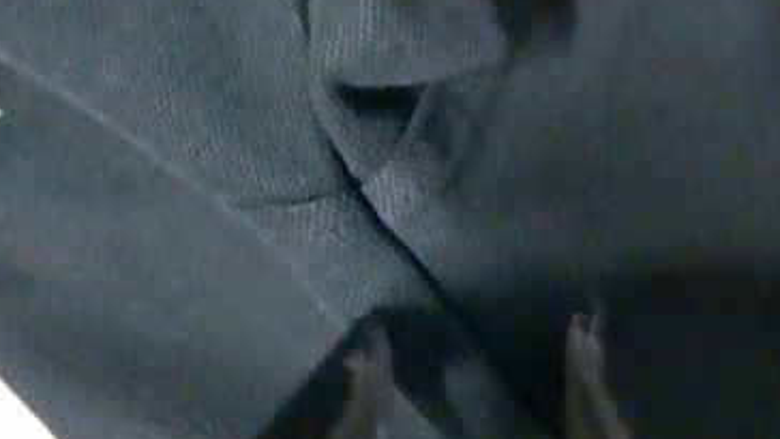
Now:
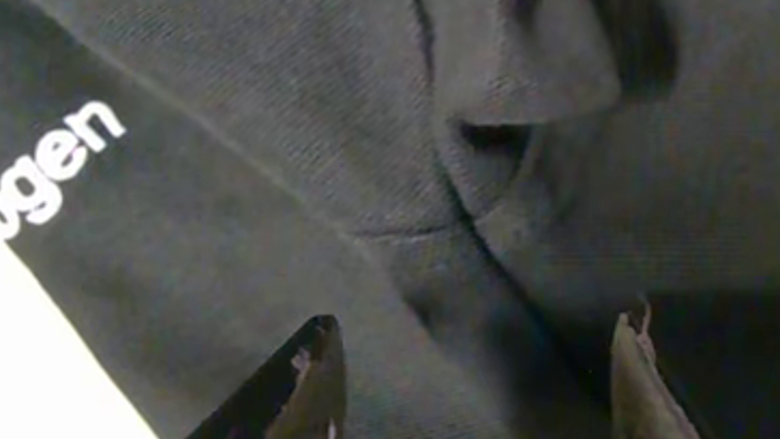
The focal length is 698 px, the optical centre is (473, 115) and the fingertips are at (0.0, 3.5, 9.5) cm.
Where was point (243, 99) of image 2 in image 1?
[108, 69]
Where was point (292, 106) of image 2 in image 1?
[161, 74]
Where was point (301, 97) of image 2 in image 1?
[170, 64]
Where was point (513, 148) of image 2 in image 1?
[400, 110]
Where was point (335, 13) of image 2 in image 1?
out of view
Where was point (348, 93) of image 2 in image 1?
[222, 58]
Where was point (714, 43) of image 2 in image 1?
out of view
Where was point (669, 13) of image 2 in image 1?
out of view
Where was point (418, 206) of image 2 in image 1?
[300, 174]
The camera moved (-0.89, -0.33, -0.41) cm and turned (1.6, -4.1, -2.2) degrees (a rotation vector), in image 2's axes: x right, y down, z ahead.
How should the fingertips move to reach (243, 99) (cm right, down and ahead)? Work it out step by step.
Match in image 1: (108, 69)
Lens distortion: small
With the camera's turn undone = (108, 69) rotated by (-1.6, 4.1, 2.2) degrees = (172, 77)
Disparity in x = 172 - 243 = -71 px
Pixels from centre = 172 - 473 = -301 px
Depth = (focal length × move right - pixels from centre × move ahead) / disparity = (698 × (-0.89) - (-301) × (-0.41)) / (-71) = (-621.22 - 123.41) / (-71) = -744.63 / (-71) = 10.5 cm
Right of the camera = (x - centre x) × depth / focal length = (243 - 473) × 10.5 / 698 = -3.5 cm
Down from the camera = (y - centre y) × depth / focal length = (99 - 115) × 10.5 / 698 = -0.2 cm
Offset = (right, down, depth) - fingertips = (-3.5, -0.2, 10.5) - (0.0, 3.5, 9.5) = (-3.5, -3.7, 1.0) cm
Between the fingers? no
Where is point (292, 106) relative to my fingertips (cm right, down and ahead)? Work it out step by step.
Match in image 1: (161, 74)
Lens distortion: small
With the camera's turn undone = (161, 74) rotated by (-1.6, 4.1, 2.2) degrees = (221, 84)
Disparity in x = 221 - 292 = -71 px
Pixels from centre = 221 - 473 = -252 px
Depth = (focal length × move right - pixels from centre × move ahead) / disparity = (698 × (-0.89) - (-252) × (-0.41)) / (-71) = (-621.22 - 103.32) / (-71) = -724.54 / (-71) = 10.2 cm
Right of the camera = (x - centre x) × depth / focal length = (292 - 473) × 10.2 / 698 = -2.6 cm
Down from the camera = (y - centre y) × depth / focal length = (106 - 115) × 10.2 / 698 = -0.1 cm
Offset = (right, down, depth) - fingertips = (-2.6, -0.1, 10.2) - (0.0, 3.5, 9.5) = (-2.6, -3.6, 0.7) cm
Between the fingers? no
